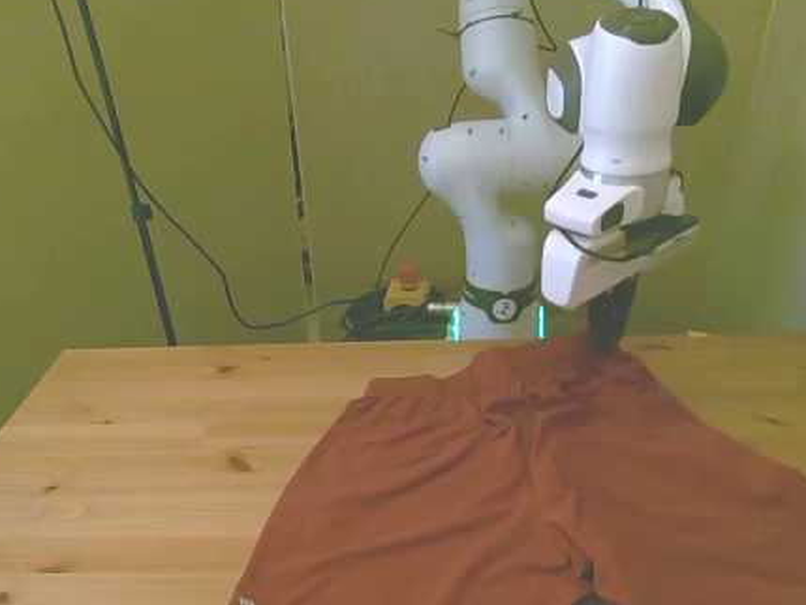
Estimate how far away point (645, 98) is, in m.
0.65
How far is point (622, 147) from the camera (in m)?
0.68
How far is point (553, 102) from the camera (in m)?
0.75
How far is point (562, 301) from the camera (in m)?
0.74
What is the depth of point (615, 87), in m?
0.65
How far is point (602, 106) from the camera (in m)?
0.67
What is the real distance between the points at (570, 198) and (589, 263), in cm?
6.7
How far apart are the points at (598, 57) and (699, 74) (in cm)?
13.8
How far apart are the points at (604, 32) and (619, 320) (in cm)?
30.4
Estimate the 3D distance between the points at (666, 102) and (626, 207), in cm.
9.6
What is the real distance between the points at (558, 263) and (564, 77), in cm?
18.0
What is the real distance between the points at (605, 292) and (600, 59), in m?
0.23
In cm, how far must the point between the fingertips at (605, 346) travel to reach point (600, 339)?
2.0
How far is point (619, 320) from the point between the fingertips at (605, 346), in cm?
4.0
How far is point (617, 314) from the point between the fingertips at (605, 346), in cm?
4.6
